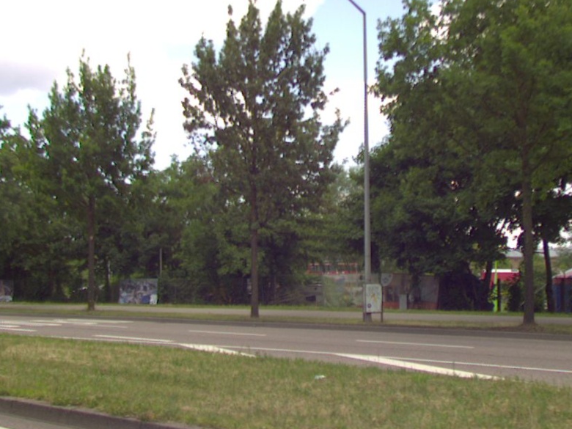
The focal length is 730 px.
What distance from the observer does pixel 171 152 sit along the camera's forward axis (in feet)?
136

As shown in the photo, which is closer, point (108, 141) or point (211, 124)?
point (211, 124)

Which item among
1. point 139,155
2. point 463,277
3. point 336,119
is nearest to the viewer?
point 336,119

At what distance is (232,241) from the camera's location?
148ft

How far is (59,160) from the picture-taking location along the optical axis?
3035 centimetres

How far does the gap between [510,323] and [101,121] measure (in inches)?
794

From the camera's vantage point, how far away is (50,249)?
49436mm

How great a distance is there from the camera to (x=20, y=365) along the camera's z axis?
895 cm

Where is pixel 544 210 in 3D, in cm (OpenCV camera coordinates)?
(1018, -10, 2918)

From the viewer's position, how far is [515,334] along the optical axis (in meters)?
17.7

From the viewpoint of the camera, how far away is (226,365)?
929 centimetres

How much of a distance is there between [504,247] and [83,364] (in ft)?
76.5

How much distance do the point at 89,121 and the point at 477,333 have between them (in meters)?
21.4

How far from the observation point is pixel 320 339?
16091 mm

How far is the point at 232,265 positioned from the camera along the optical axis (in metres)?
38.0

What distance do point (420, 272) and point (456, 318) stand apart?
1258 cm

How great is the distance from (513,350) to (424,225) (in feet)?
56.0

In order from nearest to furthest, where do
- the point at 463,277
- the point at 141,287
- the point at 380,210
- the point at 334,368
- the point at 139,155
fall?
1. the point at 334,368
2. the point at 139,155
3. the point at 380,210
4. the point at 463,277
5. the point at 141,287

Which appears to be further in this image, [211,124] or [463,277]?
[463,277]

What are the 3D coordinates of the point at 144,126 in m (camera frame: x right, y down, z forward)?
(-5.91, -3.53, 30.54)

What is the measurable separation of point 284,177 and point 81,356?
16225 millimetres

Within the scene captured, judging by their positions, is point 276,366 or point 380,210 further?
point 380,210

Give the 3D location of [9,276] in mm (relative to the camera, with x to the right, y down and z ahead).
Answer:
(-20754, 4501, 54283)
